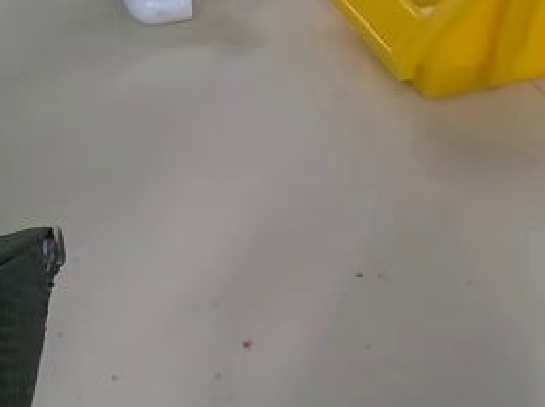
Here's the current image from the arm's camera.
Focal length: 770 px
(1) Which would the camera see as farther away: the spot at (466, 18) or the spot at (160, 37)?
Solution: the spot at (160, 37)
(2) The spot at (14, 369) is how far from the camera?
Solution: roughly 3.3 in
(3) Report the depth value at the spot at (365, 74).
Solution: roughly 15.8 in
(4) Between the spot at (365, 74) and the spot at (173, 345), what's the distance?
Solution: roughly 7.6 in
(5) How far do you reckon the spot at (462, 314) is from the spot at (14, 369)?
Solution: roughly 8.8 in
